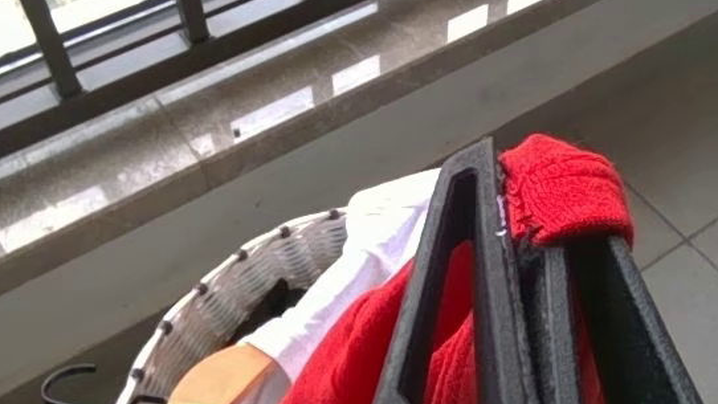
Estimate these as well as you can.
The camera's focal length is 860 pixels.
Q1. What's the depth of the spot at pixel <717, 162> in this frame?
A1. ~45.7 inches

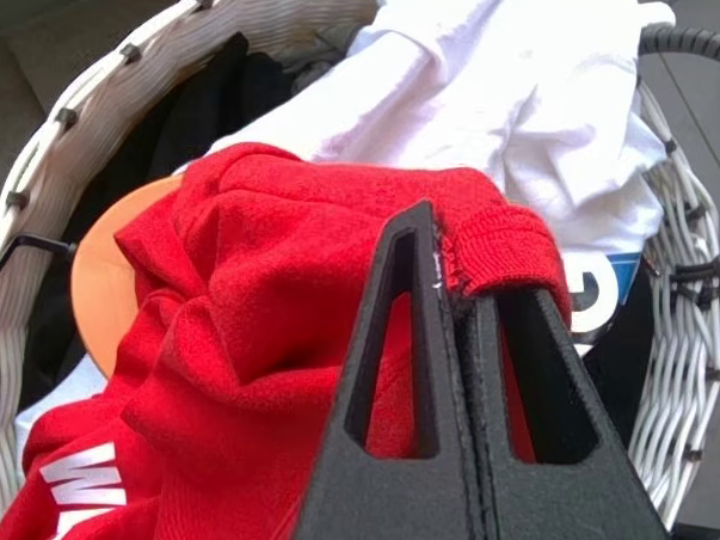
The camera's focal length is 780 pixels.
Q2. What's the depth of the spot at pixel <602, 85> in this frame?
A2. ~14.6 inches

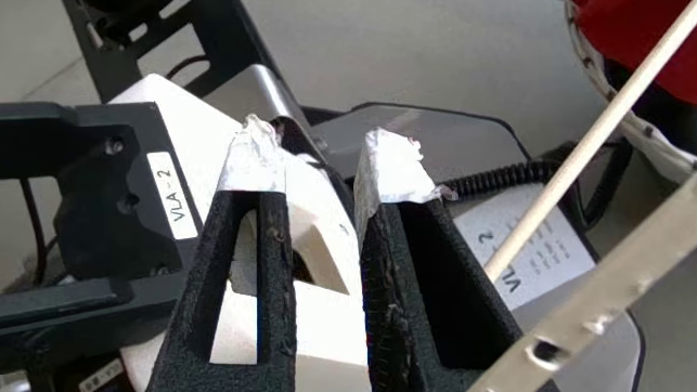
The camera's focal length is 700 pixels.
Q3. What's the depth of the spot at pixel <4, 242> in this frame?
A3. ~46.6 inches

